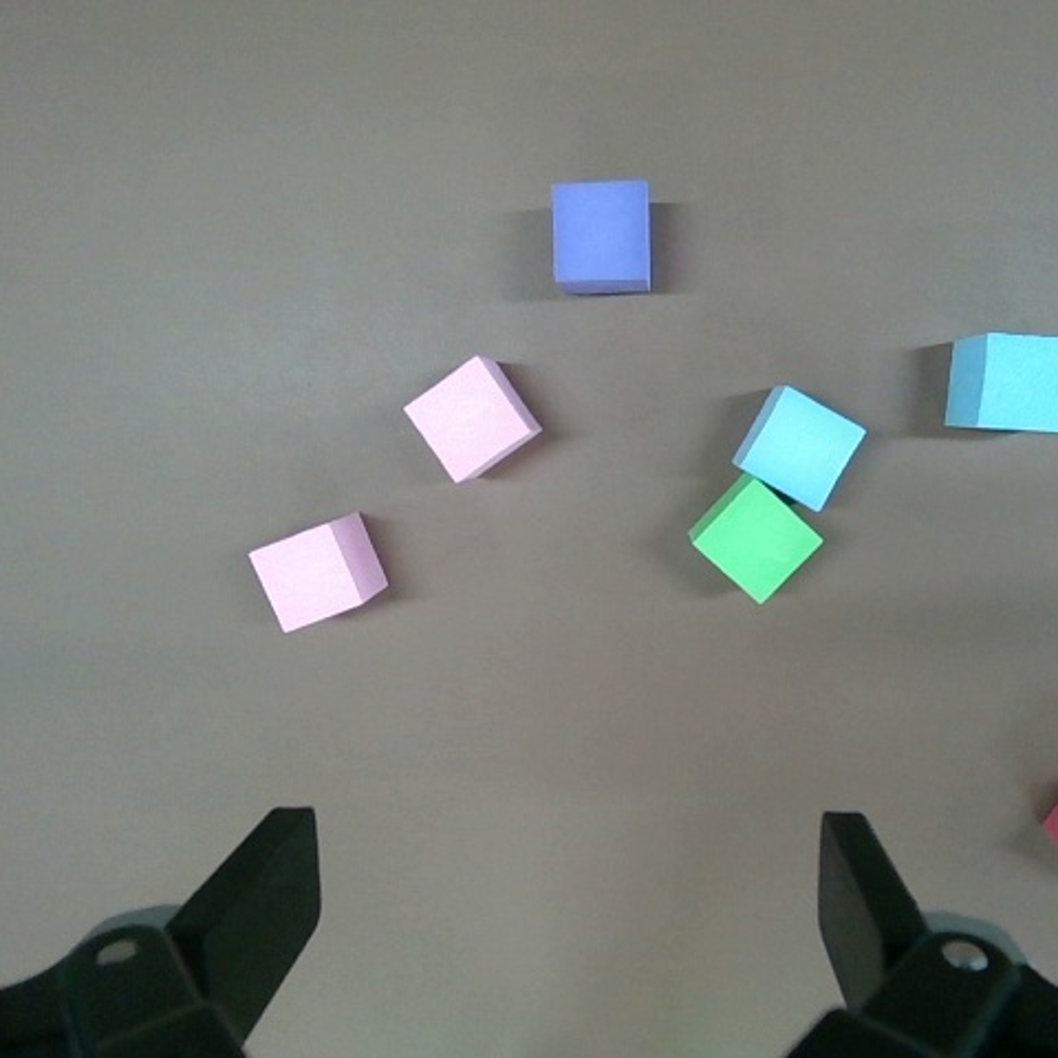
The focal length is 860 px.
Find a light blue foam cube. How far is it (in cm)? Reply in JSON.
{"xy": [1008, 380], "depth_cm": 53.6}
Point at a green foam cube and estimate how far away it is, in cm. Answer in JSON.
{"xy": [754, 538], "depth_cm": 56.0}
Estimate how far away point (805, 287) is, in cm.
59.3
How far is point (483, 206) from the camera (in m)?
0.593
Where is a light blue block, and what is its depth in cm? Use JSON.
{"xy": [799, 446], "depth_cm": 55.0}
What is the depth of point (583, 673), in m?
0.642
